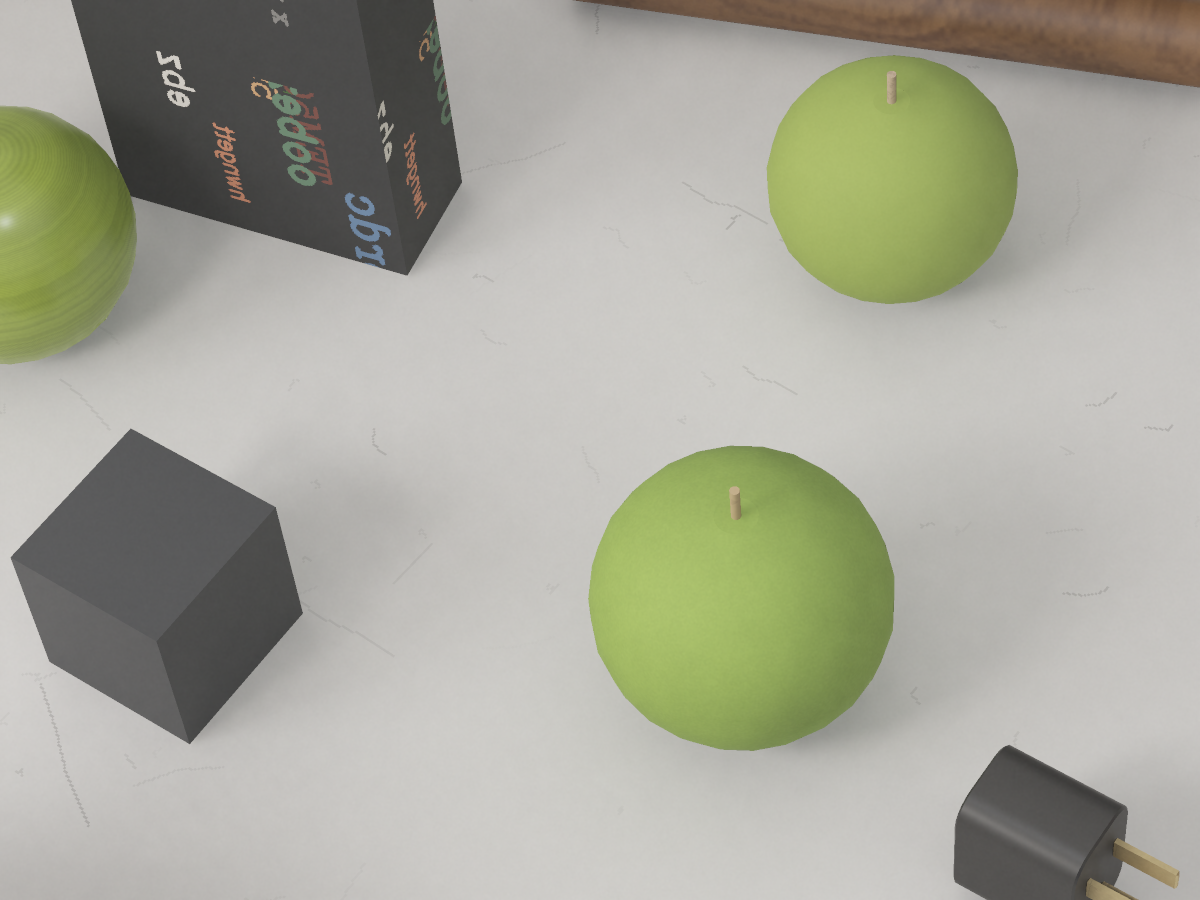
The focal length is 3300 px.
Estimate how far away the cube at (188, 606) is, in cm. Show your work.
Actual size ≈ 6.6 cm
Opposite edges: (64, 499), (256, 665)
Size in pixels = √((256 − 64)² + (665 − 499)²) = 254 px
Depth = focal length × actual size ÷ size in pixels = 3300 × 6.6 ÷ 254 = 85.7 cm
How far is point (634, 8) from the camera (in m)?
0.984
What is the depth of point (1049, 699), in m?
0.834
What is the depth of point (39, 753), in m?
0.846
